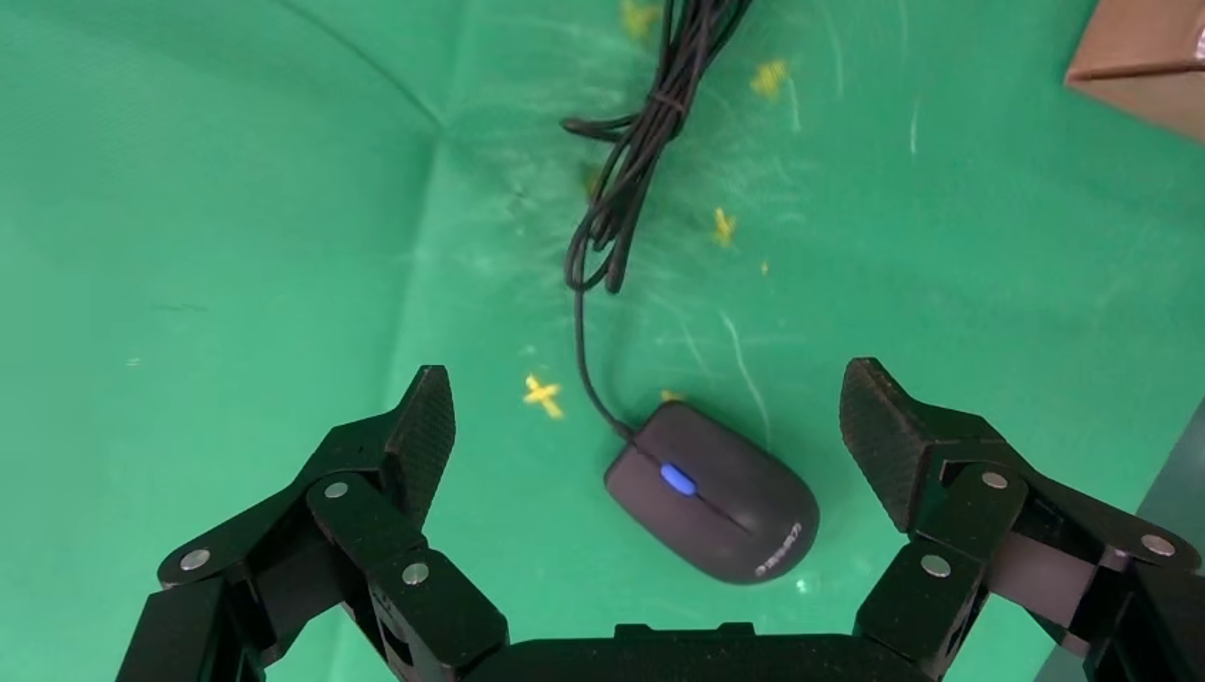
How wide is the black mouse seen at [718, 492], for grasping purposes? Close to 61 mm.
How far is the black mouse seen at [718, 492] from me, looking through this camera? The black mouse seen at [718, 492] sits about 270 mm away.
